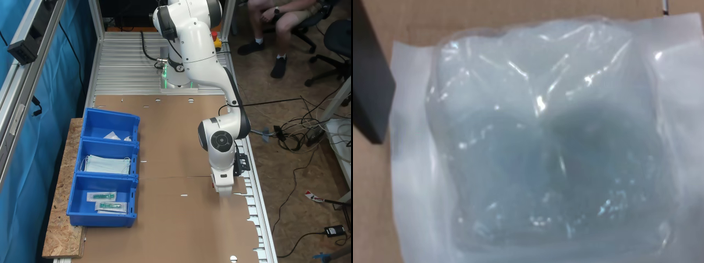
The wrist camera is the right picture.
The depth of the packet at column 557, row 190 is 0.11 metres.
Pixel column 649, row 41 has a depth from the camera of 0.14 metres.
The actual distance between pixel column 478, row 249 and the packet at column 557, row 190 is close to 0.02 metres.
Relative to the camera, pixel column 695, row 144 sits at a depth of 0.13 metres.
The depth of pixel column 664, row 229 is 0.11 metres.
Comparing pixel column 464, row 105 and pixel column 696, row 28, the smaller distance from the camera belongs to pixel column 464, row 105.
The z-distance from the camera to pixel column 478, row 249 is 0.11 metres.
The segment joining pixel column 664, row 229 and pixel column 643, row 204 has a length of 0.01 metres.
